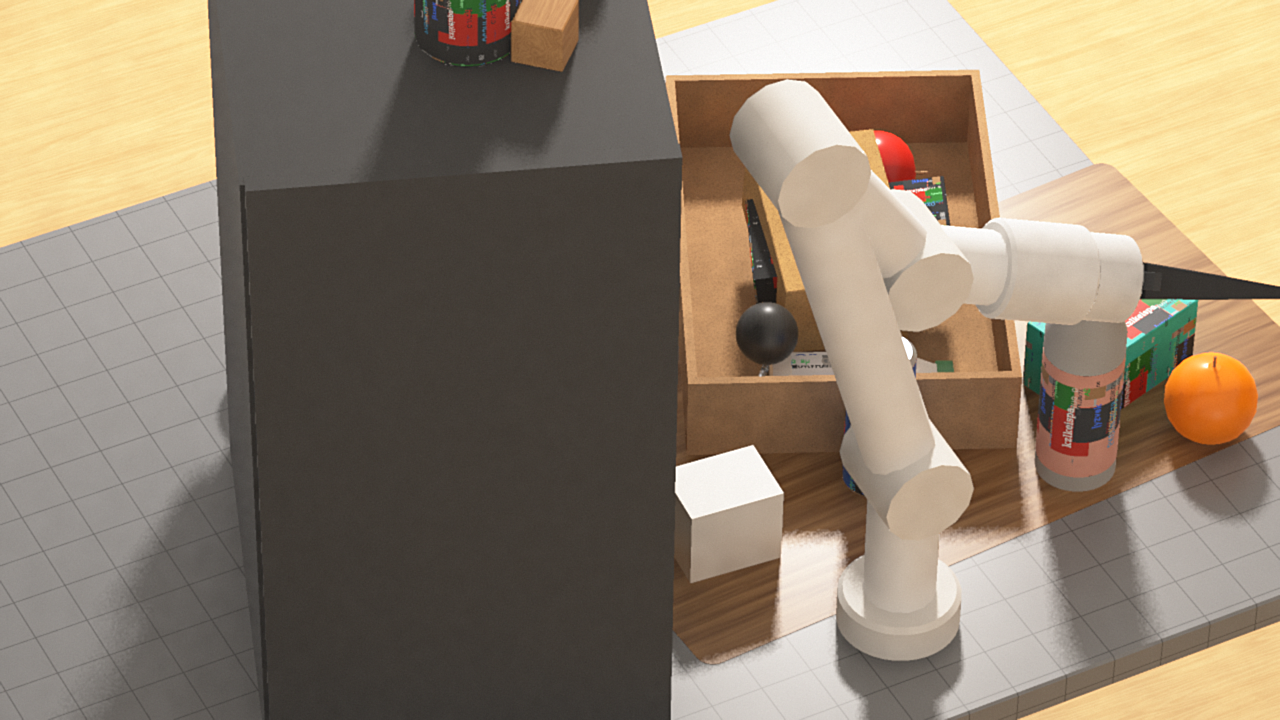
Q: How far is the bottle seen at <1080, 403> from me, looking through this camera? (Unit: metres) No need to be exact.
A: approximately 4.4 m
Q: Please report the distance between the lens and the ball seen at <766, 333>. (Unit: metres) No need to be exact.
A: approximately 4.4 m
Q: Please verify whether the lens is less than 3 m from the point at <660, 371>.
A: no
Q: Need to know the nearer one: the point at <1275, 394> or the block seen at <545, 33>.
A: the block seen at <545, 33>
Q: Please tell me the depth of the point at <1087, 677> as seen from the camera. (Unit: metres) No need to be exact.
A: approximately 4.3 m
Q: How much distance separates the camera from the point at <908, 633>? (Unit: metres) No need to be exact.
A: approximately 4.3 m
